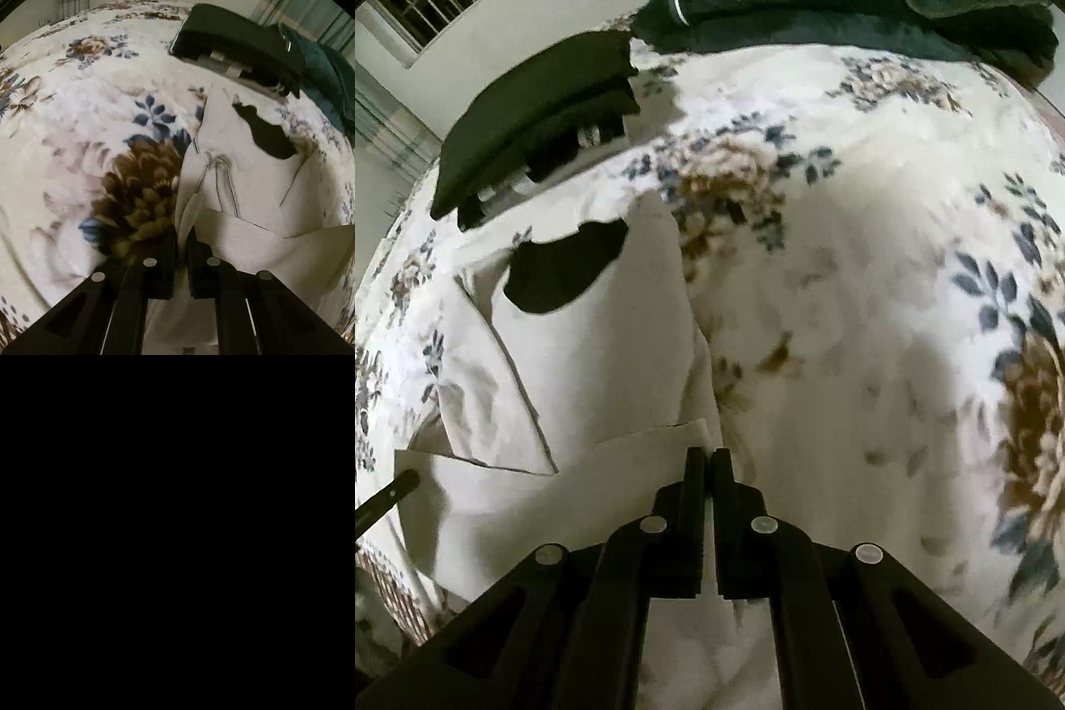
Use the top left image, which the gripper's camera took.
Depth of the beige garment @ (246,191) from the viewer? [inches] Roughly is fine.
Its depth is about 7 in.
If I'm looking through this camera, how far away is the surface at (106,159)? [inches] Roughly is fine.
It's 7 in away.
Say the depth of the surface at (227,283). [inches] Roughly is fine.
It's about 2 in away.
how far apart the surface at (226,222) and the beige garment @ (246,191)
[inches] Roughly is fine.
2 in
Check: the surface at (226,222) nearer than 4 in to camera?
Nope
